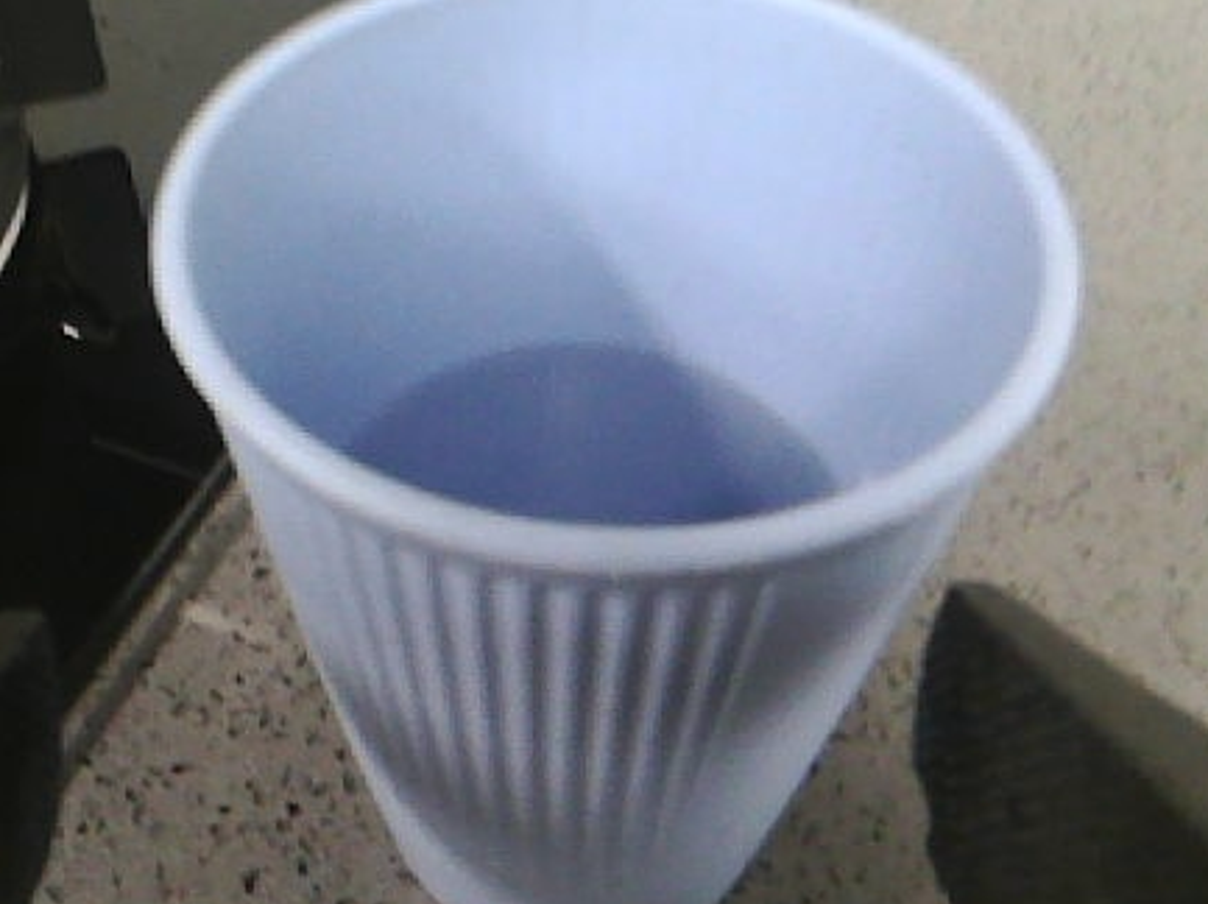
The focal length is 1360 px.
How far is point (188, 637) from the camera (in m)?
0.214
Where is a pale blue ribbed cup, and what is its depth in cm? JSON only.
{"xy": [696, 166], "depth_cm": 15.8}
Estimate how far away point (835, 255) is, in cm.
15.1
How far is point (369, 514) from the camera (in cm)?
10.2
